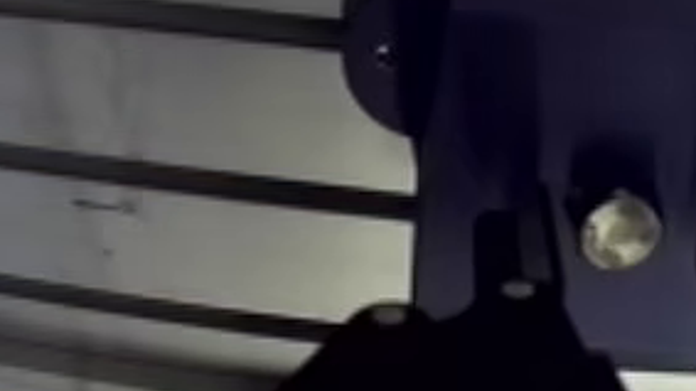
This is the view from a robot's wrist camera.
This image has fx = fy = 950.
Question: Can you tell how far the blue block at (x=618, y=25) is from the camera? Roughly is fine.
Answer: About 17 centimeters.

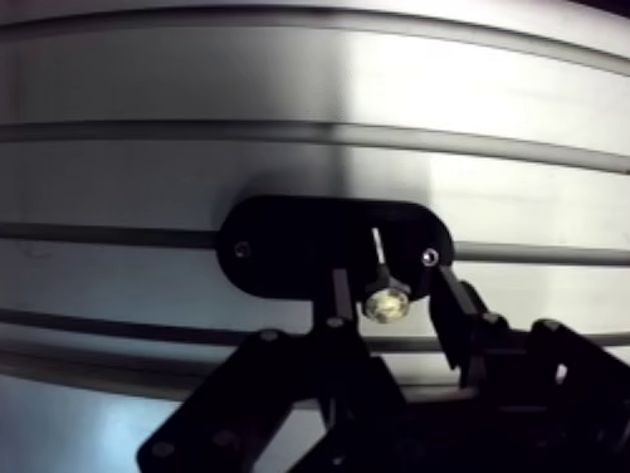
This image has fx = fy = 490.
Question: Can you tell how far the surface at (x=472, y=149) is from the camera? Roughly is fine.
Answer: About 21 centimeters.

